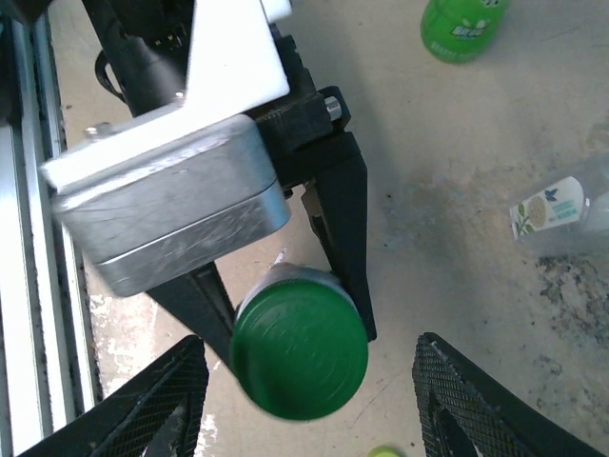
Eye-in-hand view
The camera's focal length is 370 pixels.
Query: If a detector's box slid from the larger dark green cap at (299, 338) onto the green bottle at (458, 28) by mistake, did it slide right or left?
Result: right
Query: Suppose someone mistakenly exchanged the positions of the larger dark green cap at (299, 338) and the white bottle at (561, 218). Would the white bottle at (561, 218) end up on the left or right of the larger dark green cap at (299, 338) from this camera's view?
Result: left
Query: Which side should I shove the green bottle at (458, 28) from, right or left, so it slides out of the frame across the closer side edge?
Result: left
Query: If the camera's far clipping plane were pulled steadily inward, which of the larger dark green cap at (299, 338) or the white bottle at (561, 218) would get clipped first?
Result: the white bottle
